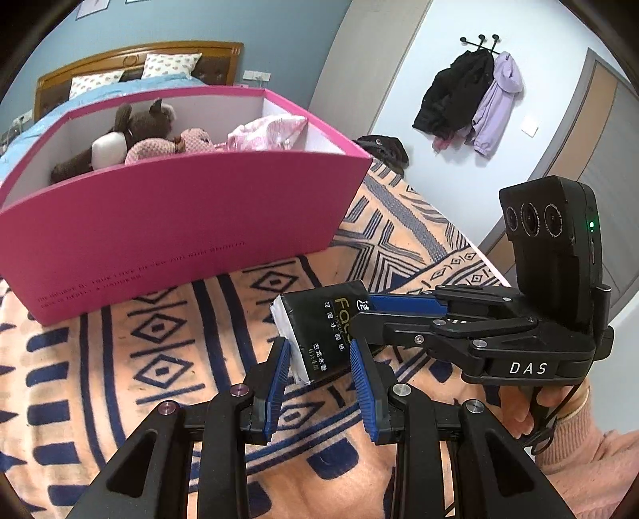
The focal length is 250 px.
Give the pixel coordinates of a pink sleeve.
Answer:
(579, 431)

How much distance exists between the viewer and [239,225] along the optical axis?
15.7 cm

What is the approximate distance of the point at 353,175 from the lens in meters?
0.179

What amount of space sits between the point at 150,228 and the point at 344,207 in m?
0.154

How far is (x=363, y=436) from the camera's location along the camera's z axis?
0.143m

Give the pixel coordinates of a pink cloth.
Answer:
[271, 131]

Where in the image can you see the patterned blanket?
[120,359]

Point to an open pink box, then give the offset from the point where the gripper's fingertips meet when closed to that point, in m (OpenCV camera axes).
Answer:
[180, 223], offset (-0.084, -0.069, -0.004)

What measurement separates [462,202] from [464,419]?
1.531m

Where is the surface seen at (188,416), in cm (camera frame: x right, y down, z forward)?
(-4.5, 4.6, 6.6)

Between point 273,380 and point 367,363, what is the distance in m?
0.038

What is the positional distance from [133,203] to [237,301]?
0.106 metres

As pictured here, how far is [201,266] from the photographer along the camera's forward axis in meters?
0.167

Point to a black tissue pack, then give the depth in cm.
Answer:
(319, 331), 12.5 cm

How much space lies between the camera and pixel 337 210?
20.5cm

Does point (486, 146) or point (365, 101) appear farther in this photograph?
point (365, 101)

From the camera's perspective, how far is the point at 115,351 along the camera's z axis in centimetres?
11.8

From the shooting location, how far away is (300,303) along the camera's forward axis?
12.7 centimetres

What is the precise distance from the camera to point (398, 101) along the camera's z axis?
1.325 meters

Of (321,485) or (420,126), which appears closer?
(321,485)

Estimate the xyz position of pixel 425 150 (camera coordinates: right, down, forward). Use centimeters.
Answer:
(67.5, -84.9, 132.9)

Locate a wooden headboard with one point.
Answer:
[132,60]

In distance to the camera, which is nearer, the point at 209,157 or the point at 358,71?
the point at 209,157
